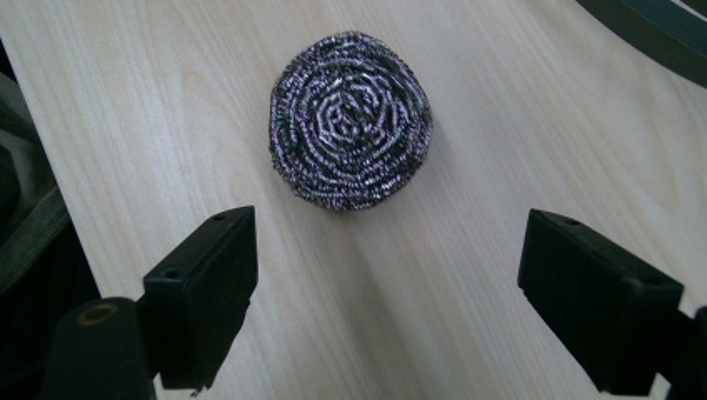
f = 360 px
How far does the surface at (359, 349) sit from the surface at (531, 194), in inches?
3.9 inches
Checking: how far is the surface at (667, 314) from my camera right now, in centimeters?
6.2 centimeters
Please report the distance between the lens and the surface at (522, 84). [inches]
6.3 inches
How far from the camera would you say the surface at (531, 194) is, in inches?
6.2 inches
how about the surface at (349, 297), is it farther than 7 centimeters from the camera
yes
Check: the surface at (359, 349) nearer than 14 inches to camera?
yes
